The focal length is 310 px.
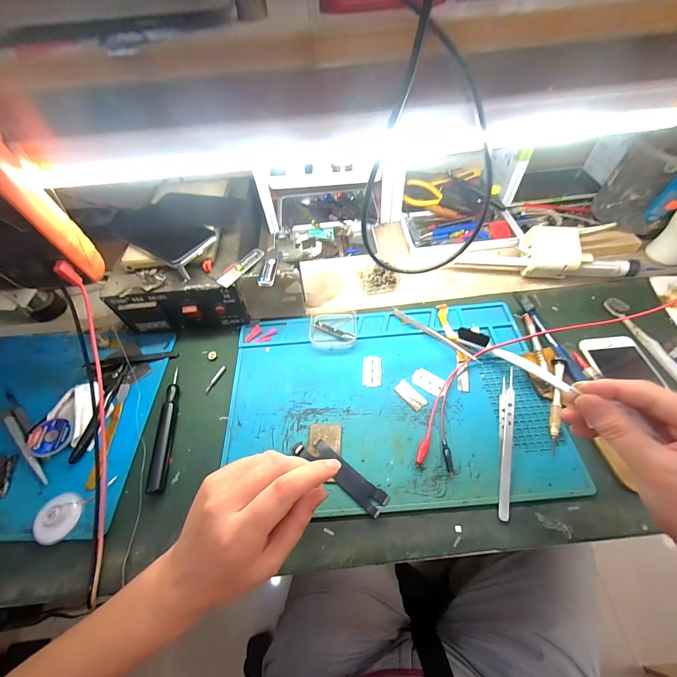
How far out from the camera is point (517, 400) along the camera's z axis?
1.181 feet

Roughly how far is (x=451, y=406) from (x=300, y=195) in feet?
1.64

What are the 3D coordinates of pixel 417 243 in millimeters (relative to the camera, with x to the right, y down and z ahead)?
(133, -160, 519)

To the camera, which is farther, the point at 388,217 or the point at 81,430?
the point at 388,217

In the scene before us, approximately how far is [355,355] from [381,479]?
0.15 meters

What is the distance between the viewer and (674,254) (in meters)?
0.46

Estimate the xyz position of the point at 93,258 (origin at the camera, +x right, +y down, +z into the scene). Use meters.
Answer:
(-0.244, -0.080, 0.306)

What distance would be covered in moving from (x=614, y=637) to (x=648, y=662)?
6.5 cm

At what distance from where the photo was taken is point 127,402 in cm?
38.1

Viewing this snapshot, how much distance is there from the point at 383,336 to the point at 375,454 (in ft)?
0.51

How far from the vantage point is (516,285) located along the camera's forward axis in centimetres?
46.0

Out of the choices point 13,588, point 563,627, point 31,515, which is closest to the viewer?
point 13,588

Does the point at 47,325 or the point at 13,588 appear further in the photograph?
the point at 47,325

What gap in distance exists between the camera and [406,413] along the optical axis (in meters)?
0.36

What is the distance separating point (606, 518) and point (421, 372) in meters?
0.22

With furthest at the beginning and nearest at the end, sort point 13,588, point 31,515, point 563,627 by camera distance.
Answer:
point 563,627, point 31,515, point 13,588

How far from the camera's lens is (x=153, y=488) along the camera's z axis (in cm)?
31.4

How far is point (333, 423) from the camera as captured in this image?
0.35 meters

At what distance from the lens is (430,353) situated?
1.309 feet

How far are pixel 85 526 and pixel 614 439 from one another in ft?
1.54

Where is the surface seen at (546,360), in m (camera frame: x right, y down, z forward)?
(0.251, 0.027, 0.371)

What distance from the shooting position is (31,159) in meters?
0.25

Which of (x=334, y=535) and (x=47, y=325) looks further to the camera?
(x=47, y=325)
